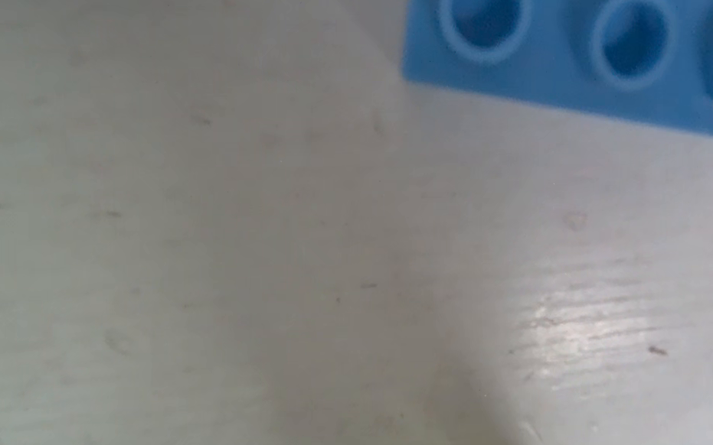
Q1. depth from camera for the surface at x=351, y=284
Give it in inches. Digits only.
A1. 3.4

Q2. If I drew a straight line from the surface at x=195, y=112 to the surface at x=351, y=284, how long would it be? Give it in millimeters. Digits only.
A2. 33

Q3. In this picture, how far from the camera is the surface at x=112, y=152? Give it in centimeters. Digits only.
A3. 8.3

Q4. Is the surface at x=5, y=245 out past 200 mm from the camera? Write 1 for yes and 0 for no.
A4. 0

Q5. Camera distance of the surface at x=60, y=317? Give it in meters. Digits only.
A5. 0.091

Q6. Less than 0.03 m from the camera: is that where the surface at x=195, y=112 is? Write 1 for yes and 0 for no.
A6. 0

